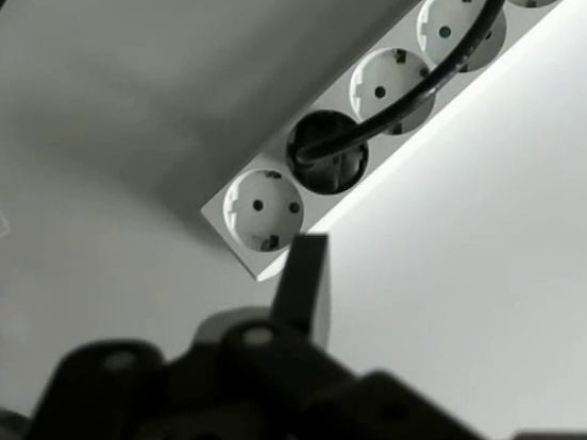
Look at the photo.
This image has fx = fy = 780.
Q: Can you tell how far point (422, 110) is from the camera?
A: 35.0 cm
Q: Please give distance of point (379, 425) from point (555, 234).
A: 31.0 cm
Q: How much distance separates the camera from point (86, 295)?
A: 45.8 cm
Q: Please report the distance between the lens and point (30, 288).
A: 46.9 cm
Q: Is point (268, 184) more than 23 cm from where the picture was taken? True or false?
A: True
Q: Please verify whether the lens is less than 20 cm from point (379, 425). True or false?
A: True
